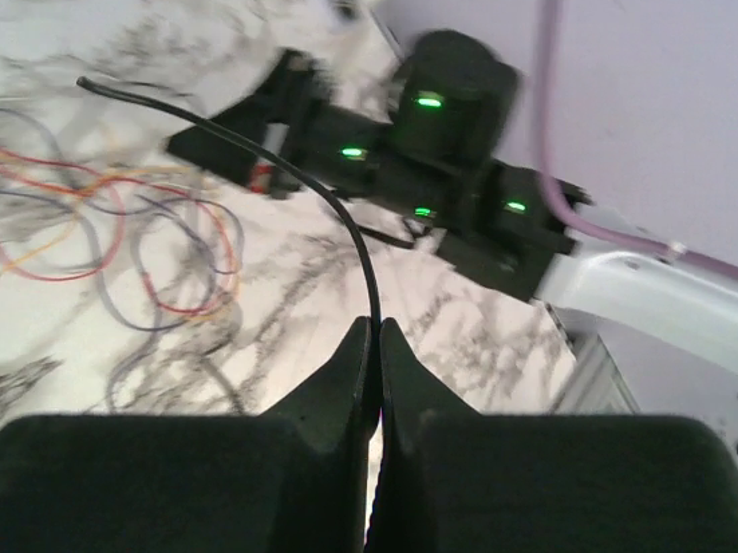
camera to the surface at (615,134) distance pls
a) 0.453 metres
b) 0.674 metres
b
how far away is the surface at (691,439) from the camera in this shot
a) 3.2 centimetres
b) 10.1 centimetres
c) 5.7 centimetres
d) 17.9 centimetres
a
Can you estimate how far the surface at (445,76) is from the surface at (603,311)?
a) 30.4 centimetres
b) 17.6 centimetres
b
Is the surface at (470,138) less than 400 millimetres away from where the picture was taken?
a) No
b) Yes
b
